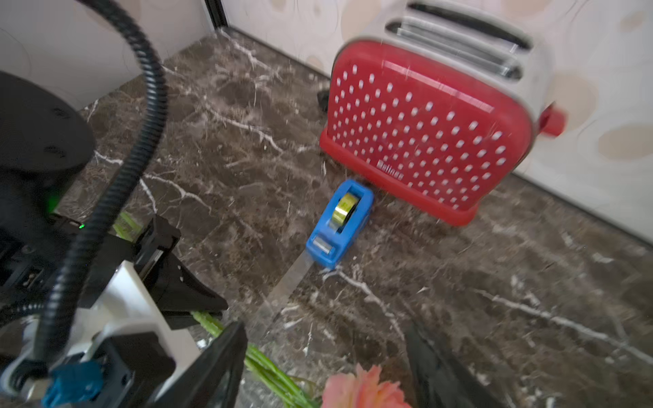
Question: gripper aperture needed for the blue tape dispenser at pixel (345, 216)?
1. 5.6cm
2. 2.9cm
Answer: 1

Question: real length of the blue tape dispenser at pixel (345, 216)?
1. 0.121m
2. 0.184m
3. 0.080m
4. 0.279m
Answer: 1

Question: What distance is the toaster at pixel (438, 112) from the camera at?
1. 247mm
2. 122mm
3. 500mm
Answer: 1

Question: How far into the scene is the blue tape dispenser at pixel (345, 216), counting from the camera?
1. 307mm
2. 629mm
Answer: 1

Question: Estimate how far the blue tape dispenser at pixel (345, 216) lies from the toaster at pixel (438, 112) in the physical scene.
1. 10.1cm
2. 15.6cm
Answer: 2

